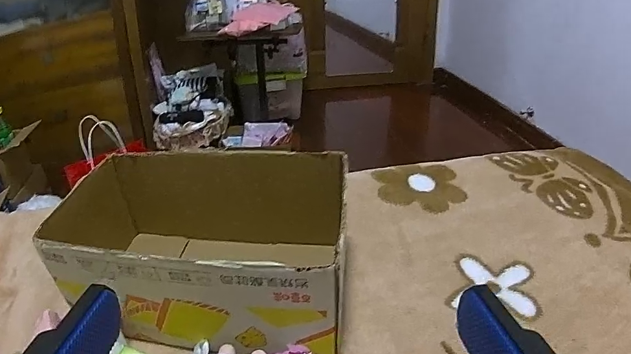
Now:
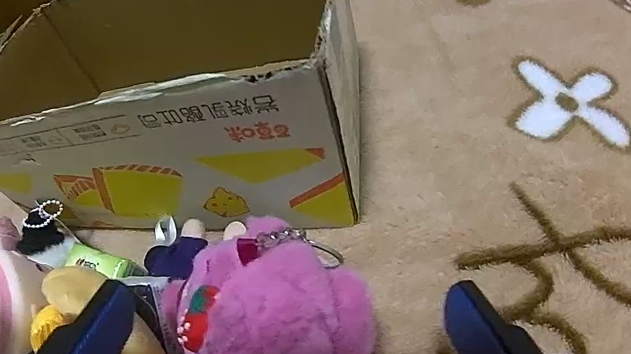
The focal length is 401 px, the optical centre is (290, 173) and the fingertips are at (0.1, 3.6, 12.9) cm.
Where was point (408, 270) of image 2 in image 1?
out of view
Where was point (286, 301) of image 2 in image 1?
out of view
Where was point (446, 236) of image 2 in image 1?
out of view
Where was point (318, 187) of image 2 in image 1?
[317, 334]
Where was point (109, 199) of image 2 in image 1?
[164, 320]
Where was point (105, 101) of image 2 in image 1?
[202, 262]
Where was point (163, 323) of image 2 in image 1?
out of view
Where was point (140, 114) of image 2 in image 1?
[222, 274]
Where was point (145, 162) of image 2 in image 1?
[208, 302]
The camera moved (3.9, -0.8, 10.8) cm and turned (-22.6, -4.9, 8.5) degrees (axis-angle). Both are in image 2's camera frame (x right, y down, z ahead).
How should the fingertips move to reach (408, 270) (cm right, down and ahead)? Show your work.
In image 1: out of view, so can't triangulate
Estimated depth ≈ 18.7 cm
Right of the camera ≈ 5.8 cm
Down from the camera ≈ 4.8 cm
Offset = (right, down, depth) - fingertips = (5.8, 4.8, 18.7) - (0.1, 3.6, 12.9) = (5.7, 1.2, 5.8) cm
Between the fingers? no
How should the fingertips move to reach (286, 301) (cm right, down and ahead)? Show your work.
In image 1: out of view, so can't triangulate
Estimated depth ≈ 10.2 cm
Right of the camera = (x - centre x) · depth / focal length = (286 - 290) · 10.2 / 401 = -0.1 cm
Down from the camera = (y - centre y) · depth / focal length = (301 - 173) · 10.2 / 401 = 3.3 cm
Offset = (right, down, depth) - fingertips = (-0.1, 3.3, 10.2) - (0.1, 3.6, 12.9) = (-0.2, -0.3, -2.7) cm
Between the fingers? maybe
